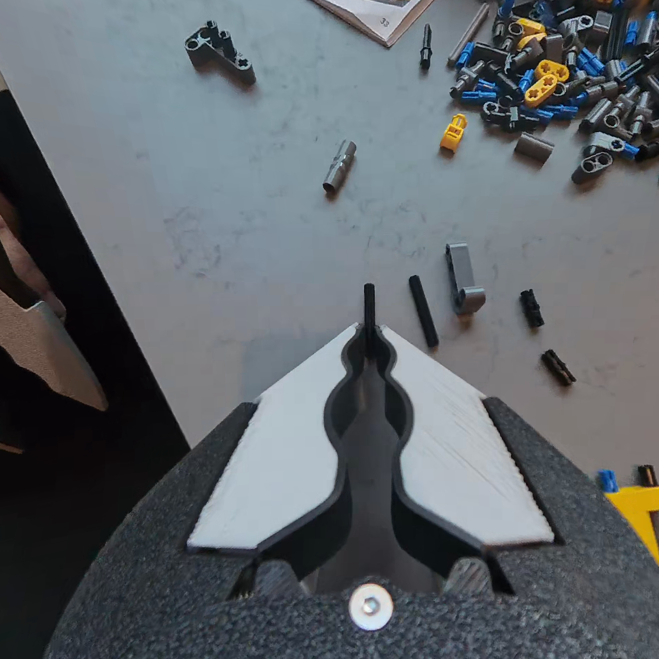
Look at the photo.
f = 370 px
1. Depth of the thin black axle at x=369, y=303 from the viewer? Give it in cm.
Roughly 15.4 cm.
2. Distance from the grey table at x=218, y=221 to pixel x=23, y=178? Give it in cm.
It's about 22.3 cm.
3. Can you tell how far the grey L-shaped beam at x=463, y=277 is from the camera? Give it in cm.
15.1 cm.
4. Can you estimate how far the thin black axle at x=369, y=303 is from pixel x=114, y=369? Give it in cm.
Somewhere around 19.0 cm.
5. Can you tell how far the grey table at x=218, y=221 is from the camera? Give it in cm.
That's 17.5 cm.
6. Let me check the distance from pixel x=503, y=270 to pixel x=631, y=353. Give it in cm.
Looks like 6.4 cm.
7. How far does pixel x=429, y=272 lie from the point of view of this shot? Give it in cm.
The camera is 16.1 cm from pixel x=429, y=272.
